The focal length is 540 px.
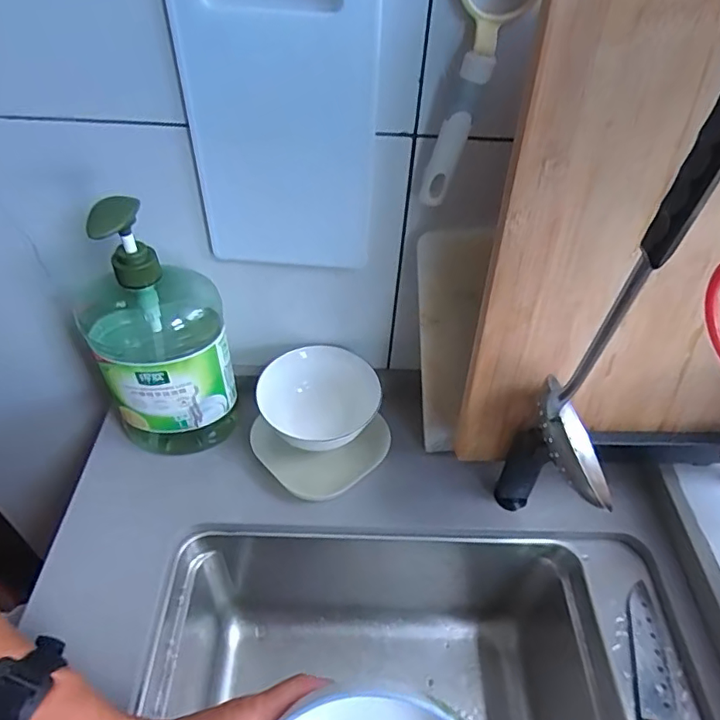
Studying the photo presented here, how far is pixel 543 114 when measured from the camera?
1.175 ft

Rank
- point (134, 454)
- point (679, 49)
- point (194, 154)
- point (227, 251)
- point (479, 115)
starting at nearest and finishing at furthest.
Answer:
point (679, 49) < point (479, 115) < point (194, 154) < point (227, 251) < point (134, 454)

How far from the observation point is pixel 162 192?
0.480 meters

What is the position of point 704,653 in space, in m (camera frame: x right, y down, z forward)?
(0.295, 0.252, 0.465)

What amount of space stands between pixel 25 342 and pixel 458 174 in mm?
511

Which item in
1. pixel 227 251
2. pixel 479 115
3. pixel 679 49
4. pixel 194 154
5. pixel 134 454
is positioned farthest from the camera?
pixel 134 454

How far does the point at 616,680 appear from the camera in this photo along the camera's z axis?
0.462 meters

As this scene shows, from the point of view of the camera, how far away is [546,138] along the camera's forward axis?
366mm

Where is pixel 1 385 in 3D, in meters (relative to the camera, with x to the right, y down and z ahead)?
(-0.443, 0.032, 0.671)

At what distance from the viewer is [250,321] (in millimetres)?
634

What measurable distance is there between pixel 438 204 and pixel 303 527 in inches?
12.96

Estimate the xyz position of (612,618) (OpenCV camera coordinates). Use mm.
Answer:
(228, 234, 492)

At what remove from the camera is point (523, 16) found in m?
0.366

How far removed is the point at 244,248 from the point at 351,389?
0.190 meters

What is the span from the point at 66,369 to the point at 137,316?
0.188 metres

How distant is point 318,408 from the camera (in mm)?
596

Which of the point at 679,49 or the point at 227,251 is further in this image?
the point at 227,251

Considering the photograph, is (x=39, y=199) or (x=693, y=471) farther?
(x=693, y=471)

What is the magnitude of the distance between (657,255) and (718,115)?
0.071 meters

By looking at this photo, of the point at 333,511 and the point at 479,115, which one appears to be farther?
the point at 333,511

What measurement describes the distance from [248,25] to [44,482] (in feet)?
2.376

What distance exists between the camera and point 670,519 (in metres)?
0.541

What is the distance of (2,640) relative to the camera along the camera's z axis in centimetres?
33.7
